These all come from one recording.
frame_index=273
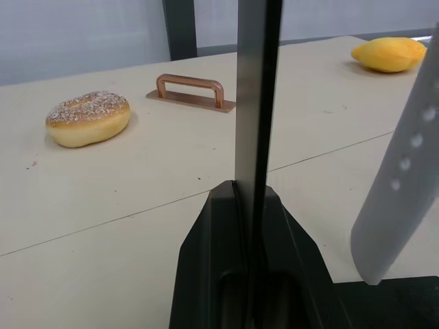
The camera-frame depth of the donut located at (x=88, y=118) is 28.7 cm.
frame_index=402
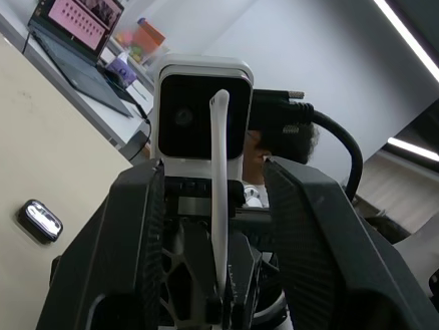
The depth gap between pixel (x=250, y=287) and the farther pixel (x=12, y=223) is 20.4 cm.
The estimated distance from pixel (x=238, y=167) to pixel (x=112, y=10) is 124.4 cm.
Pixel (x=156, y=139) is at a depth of 18.7 cm.
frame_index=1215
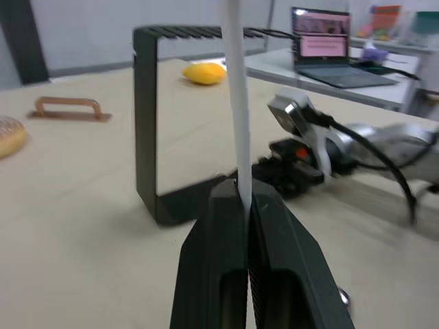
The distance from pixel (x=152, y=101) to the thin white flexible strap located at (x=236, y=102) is 14.9 cm.
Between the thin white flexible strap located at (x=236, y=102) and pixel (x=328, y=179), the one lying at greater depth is pixel (x=328, y=179).
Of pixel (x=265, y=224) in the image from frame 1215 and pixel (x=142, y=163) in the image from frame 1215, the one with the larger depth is pixel (x=142, y=163) in the image from frame 1215.
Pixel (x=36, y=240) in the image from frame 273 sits 19.4 cm from the camera.
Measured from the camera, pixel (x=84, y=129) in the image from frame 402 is 68.7 cm away.
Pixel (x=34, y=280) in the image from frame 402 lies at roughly 29.3 cm from the camera.
